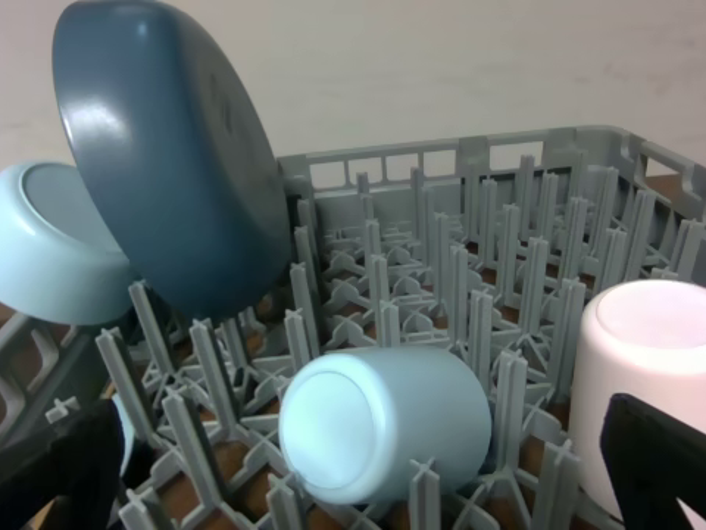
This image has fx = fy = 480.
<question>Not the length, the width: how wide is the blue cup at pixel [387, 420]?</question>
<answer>6.3 cm</answer>
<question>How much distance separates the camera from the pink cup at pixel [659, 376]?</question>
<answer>16.8 cm</answer>
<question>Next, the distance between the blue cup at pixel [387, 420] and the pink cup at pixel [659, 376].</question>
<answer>9.9 cm</answer>
